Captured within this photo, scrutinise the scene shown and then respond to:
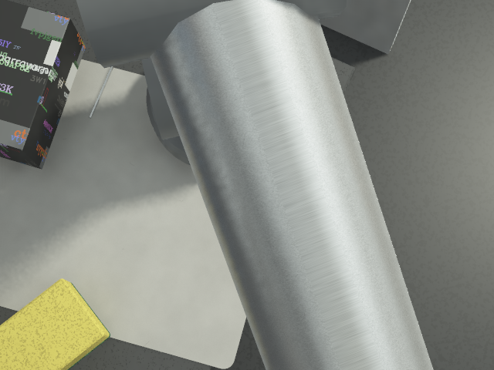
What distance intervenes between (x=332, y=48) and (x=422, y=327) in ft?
1.595

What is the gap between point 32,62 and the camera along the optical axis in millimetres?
821

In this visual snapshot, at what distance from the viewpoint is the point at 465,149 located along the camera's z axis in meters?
1.497

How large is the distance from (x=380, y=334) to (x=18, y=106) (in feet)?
1.666

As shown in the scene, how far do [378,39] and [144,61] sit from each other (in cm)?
82.4

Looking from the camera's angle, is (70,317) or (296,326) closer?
(296,326)

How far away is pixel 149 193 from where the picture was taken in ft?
2.865

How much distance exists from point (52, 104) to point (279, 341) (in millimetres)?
510

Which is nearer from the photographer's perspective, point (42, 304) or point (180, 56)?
point (180, 56)

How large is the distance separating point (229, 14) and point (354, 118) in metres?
1.161

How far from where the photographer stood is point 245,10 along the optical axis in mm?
365

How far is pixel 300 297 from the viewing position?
0.392 m

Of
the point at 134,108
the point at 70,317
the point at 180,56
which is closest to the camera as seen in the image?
the point at 180,56

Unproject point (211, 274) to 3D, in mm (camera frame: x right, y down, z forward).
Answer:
(-33, 85, 857)

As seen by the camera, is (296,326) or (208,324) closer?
(296,326)

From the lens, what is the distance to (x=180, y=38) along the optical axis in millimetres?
372

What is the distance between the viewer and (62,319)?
2.666 ft

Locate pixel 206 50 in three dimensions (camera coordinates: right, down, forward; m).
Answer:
(-0.016, -0.055, 0.370)

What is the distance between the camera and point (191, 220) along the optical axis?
0.867 m

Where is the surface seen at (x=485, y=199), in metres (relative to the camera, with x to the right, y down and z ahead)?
(0.387, 0.023, 1.480)

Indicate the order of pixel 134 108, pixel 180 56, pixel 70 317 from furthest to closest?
pixel 134 108, pixel 70 317, pixel 180 56

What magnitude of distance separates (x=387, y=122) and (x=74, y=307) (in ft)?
2.697

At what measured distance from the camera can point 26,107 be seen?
812 millimetres
